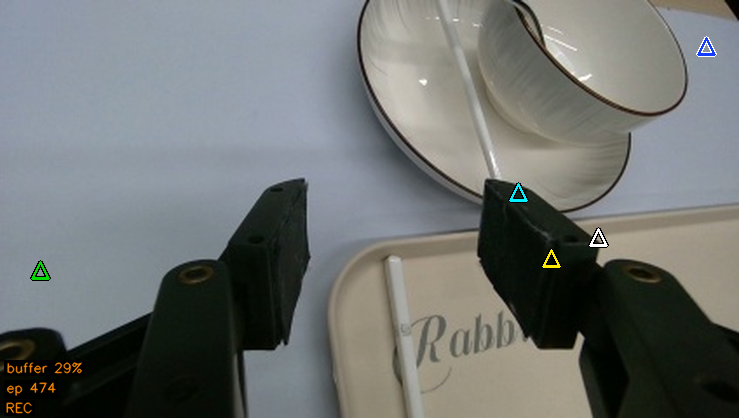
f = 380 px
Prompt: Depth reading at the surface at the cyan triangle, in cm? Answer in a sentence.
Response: From where the picture was taken, the surface at the cyan triangle is about 9.8 cm away.

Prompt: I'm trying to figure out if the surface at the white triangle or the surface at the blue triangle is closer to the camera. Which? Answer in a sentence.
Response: Measured from the camera, the closer of the surface at the white triangle and the surface at the blue triangle is the surface at the white triangle.

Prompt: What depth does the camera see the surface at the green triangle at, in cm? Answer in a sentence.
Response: From the look of it, the surface at the green triangle is 14.7 cm from the camera.

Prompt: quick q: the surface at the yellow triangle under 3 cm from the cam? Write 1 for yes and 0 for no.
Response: 0

